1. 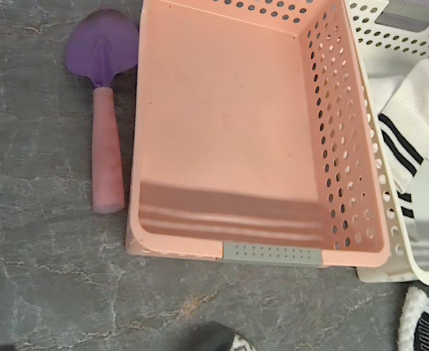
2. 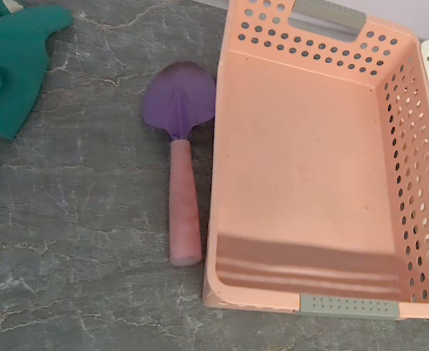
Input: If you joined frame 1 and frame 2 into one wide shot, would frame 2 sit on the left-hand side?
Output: yes
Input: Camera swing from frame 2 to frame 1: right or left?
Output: right
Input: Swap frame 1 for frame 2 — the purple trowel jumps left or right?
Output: right
